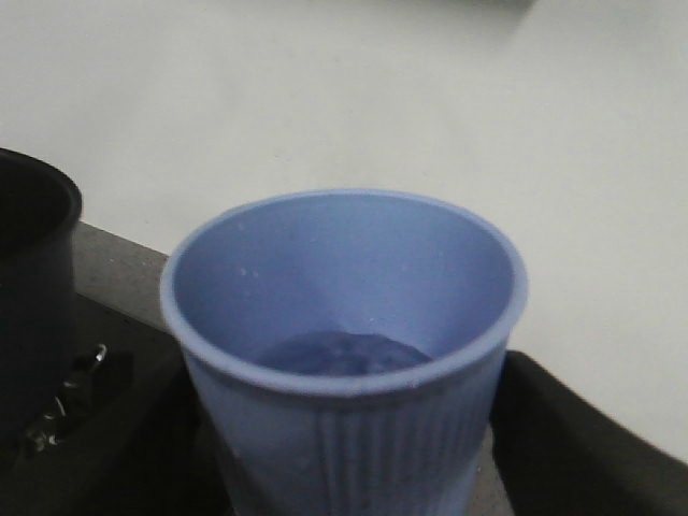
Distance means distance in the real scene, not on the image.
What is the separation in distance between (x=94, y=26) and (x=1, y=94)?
0.476 ft

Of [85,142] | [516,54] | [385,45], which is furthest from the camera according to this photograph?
[85,142]

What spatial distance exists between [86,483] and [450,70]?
34.7cm

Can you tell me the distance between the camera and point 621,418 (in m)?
0.394

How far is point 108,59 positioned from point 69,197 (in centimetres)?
28.0

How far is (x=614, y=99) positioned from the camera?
1.089ft

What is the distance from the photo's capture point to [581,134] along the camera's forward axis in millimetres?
345

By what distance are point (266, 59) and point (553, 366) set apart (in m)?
0.322

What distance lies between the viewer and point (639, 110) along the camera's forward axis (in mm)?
329

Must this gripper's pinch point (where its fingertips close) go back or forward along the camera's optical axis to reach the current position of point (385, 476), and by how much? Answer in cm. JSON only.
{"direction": "back", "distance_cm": 3.3}

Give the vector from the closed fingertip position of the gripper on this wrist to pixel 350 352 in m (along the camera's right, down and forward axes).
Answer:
(0.000, -0.003, 0.028)

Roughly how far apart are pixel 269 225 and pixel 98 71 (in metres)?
0.424

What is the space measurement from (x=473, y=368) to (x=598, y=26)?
314 mm

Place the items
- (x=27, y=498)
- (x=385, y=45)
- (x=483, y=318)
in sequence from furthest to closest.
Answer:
1. (x=385, y=45)
2. (x=483, y=318)
3. (x=27, y=498)

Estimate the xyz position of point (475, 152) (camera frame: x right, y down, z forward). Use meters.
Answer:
(0.090, -0.067, 0.373)

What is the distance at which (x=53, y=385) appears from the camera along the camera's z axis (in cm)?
23.6

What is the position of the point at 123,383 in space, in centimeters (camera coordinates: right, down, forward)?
(-12.1, 7.3, 28.5)

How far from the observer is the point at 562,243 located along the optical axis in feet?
1.214

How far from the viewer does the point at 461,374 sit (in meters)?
0.082

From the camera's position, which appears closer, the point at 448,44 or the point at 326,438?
the point at 326,438

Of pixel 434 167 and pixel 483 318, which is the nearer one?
pixel 483 318

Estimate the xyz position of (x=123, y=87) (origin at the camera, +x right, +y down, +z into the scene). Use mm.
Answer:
(-199, -141, 470)

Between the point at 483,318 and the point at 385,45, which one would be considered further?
the point at 385,45

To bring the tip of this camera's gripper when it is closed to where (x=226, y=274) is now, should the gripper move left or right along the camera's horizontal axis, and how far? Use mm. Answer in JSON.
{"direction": "left", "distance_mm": 30}

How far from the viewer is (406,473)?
8.6 cm

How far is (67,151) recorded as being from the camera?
0.518 m

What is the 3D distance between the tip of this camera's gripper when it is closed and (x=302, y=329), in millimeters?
32
